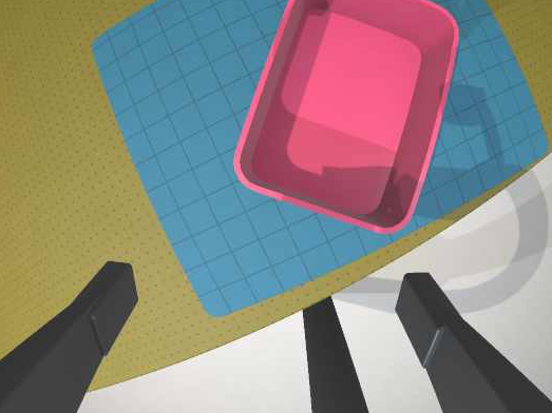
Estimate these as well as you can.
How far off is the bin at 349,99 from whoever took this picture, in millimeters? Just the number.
294
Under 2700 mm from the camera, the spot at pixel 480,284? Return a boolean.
true
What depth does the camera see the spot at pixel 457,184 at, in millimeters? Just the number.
302
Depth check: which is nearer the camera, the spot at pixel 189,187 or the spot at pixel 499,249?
spot at pixel 189,187
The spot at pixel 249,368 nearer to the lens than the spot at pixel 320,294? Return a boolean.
false
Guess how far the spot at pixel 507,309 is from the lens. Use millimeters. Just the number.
1102
